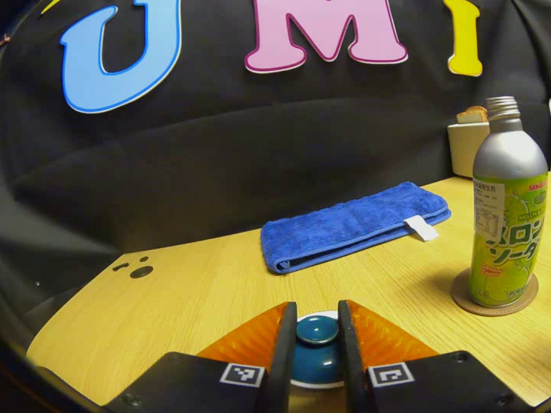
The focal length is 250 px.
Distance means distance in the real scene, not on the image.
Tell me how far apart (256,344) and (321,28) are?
562 millimetres

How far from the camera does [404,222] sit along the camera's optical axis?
33.5 centimetres

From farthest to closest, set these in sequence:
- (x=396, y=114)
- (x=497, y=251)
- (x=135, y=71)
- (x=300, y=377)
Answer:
(x=396, y=114)
(x=135, y=71)
(x=497, y=251)
(x=300, y=377)

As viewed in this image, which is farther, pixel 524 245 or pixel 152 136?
pixel 152 136

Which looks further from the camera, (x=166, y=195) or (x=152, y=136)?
(x=166, y=195)

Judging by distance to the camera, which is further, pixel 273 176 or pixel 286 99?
pixel 273 176

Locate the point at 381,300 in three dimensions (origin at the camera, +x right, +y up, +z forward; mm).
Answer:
(100, -109, 217)

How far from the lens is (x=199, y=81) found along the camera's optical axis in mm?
400

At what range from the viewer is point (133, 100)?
387mm

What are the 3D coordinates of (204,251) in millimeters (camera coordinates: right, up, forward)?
(-143, -101, 475)

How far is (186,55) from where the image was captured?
0.371 m

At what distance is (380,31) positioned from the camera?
0.380 meters

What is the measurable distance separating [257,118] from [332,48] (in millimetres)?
226

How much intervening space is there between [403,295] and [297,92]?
1.395 feet

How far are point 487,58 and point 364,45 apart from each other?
0.417 metres

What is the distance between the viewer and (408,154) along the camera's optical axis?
49.4 centimetres

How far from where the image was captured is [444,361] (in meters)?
0.055

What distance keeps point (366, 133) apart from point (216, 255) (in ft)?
1.328

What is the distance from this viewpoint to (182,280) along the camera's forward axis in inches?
14.29

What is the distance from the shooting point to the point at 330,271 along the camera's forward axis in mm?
300

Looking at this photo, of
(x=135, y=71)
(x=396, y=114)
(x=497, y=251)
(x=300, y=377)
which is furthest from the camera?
(x=396, y=114)

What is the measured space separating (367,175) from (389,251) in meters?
0.256

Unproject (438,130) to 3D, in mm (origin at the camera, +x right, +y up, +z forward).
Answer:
(381, 205, 473)
